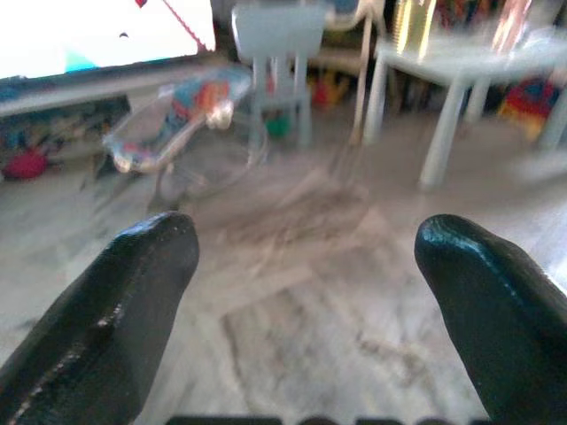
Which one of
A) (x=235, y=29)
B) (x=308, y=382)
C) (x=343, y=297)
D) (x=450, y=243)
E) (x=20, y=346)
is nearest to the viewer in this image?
(x=20, y=346)

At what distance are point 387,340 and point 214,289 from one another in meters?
0.499

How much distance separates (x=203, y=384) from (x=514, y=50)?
1543 mm

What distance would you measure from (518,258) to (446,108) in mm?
1328

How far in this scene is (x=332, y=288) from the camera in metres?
1.051

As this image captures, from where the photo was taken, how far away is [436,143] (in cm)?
131.4

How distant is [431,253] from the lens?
9.3cm

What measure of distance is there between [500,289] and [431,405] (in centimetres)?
88.5

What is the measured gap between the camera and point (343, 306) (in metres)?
1.000

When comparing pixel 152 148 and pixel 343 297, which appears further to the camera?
pixel 152 148

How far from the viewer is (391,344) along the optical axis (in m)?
0.908

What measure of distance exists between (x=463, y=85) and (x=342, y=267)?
72.4 centimetres

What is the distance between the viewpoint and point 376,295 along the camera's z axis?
1.026 metres

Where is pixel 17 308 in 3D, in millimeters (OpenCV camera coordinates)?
(-772, 279, 1033)

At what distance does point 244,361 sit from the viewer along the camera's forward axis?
0.889m

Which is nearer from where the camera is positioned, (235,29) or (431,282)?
(431,282)

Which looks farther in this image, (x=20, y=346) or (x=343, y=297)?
(x=343, y=297)

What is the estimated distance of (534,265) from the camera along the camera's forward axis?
0.071m

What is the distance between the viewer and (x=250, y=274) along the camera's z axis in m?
1.106

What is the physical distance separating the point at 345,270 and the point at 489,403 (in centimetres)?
104.6

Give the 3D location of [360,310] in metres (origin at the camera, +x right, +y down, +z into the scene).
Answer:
(0.203, 0.271, 0.988)

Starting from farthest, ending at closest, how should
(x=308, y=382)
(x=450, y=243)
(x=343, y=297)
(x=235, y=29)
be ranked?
1. (x=235, y=29)
2. (x=343, y=297)
3. (x=308, y=382)
4. (x=450, y=243)

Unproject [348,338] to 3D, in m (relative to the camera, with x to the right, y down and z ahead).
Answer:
(0.161, 0.327, 0.926)
